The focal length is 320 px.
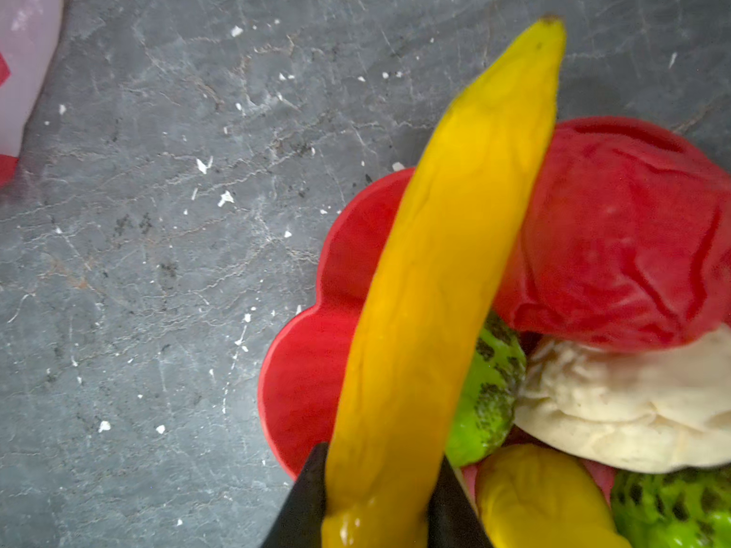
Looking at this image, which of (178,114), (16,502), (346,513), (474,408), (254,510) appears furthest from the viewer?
(16,502)

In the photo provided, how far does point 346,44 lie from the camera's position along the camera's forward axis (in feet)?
0.58

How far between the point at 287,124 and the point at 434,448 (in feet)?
0.59

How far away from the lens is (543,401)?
0.457ft

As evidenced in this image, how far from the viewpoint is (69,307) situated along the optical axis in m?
0.25

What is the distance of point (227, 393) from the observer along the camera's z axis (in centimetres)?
22.6

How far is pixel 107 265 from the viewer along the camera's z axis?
0.24 m

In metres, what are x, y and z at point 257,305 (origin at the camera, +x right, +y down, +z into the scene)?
(-0.070, 0.019, 0.212)

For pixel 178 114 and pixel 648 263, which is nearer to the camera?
pixel 648 263

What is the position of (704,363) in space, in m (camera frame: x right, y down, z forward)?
(0.116, 0.029, 0.103)

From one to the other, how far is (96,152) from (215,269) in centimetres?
11.3

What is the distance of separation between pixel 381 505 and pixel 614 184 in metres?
0.10

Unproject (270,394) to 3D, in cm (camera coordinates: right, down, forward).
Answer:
(-4.7, 5.6, 16.0)

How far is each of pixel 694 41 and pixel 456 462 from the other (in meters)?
0.21

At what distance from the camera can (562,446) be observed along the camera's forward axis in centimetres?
13.5

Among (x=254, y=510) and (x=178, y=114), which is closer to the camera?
(x=178, y=114)

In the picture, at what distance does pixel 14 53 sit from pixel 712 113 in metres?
0.42

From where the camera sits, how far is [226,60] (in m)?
0.20

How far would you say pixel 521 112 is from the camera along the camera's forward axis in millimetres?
67

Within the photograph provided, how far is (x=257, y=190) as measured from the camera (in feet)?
0.66

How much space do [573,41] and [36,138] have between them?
344 millimetres

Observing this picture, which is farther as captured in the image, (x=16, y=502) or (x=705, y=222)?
(x=16, y=502)

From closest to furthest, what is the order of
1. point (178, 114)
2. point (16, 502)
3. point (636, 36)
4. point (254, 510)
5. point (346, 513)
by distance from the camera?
point (346, 513) → point (636, 36) → point (178, 114) → point (254, 510) → point (16, 502)
